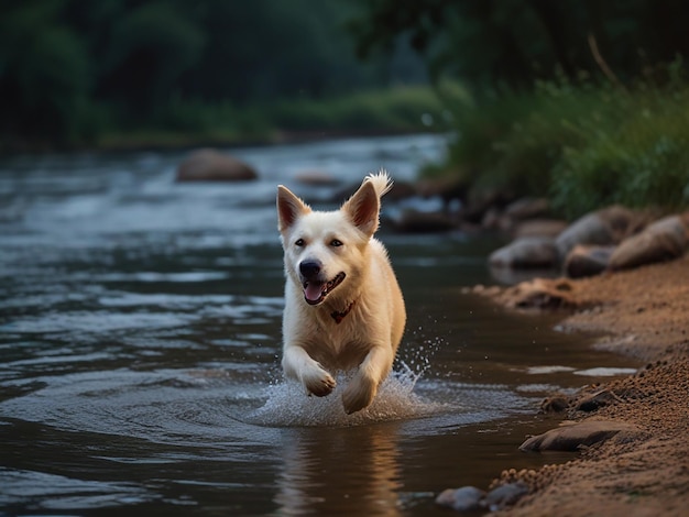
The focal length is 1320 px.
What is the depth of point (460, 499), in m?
5.930
